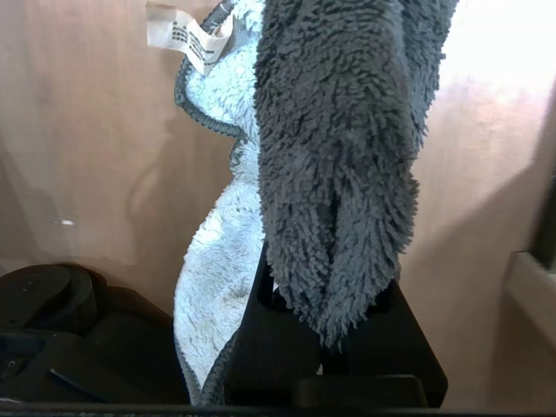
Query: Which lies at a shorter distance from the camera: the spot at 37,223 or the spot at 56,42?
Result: That would be the spot at 56,42.
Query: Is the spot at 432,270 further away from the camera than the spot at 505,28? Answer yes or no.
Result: yes
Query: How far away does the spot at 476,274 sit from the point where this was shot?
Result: The spot at 476,274 sits about 47.7cm away.
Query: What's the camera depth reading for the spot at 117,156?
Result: It's 45.7cm away.
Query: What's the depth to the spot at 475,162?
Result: 41.6cm.
